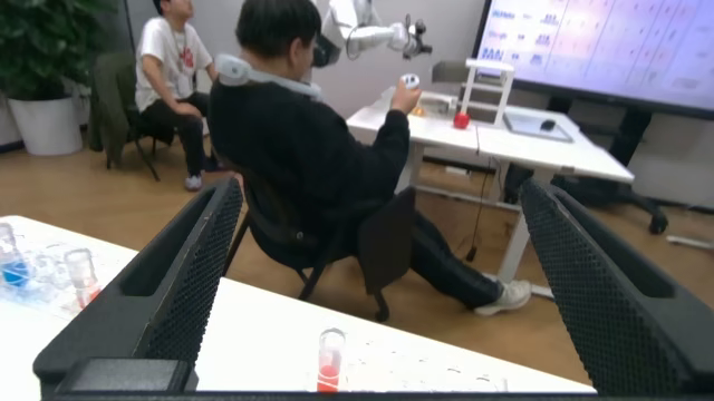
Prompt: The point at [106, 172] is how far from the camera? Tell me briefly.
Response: I'd estimate 2.56 meters.

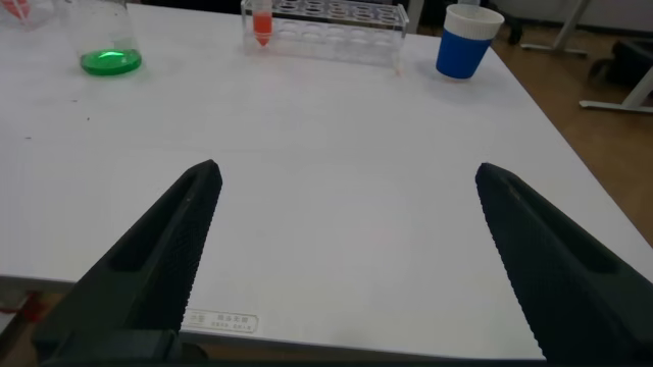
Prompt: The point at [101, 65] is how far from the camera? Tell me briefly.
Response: I'd estimate 0.41 meters.

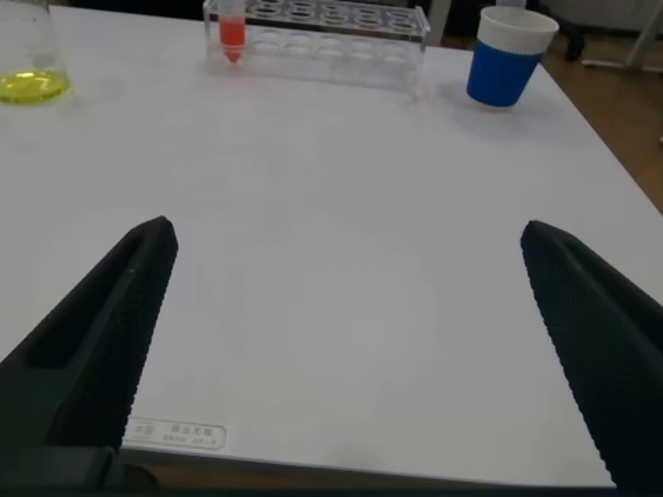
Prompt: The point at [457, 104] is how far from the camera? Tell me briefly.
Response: I'd estimate 0.52 meters.

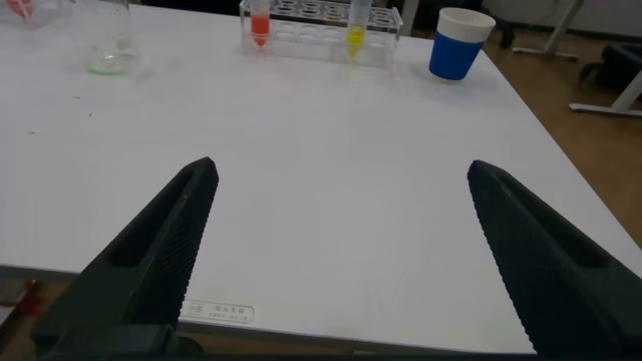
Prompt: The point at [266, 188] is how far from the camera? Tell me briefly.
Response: I'd estimate 0.31 meters.

